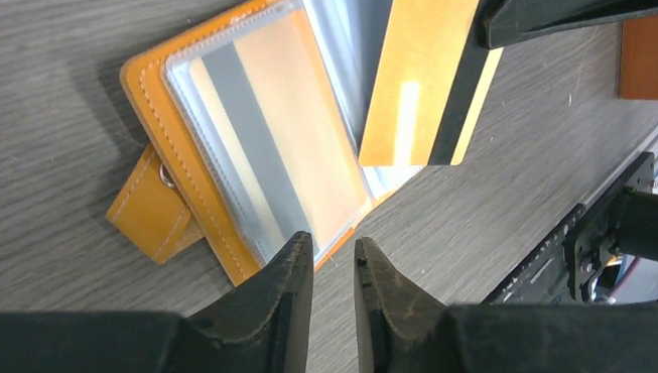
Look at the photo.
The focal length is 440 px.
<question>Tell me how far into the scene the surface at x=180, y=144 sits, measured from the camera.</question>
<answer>About 13.0 cm</answer>
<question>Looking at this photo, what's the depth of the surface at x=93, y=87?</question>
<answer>About 12.5 cm</answer>
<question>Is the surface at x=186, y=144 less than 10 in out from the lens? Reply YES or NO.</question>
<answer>YES</answer>
